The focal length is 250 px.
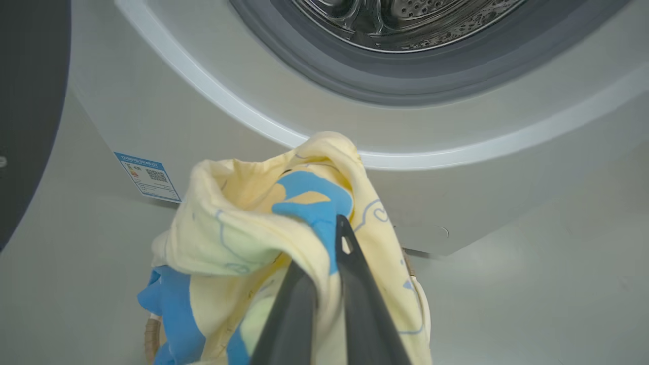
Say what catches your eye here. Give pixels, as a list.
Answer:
- cream garment (243,223)

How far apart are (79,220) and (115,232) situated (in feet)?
0.19

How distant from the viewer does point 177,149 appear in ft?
0.90

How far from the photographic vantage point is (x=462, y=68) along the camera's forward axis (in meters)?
0.20

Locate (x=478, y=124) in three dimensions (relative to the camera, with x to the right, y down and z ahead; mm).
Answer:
(157, -53, 245)

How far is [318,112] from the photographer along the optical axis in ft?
0.81

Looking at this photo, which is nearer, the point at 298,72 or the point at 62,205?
the point at 298,72

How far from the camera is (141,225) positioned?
387 millimetres

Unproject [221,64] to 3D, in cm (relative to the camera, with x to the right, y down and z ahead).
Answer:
(-8.4, -9.5, 20.6)

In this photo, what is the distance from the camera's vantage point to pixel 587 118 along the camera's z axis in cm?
21.1

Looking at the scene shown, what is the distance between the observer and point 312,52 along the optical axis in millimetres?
200

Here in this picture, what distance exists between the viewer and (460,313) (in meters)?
0.44

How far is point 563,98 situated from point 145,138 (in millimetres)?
408

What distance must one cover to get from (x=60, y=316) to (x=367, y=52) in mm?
487

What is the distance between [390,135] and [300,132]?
96mm

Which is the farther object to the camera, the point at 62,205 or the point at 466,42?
the point at 62,205

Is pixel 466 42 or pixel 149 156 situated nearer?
pixel 466 42

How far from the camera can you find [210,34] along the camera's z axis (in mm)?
186
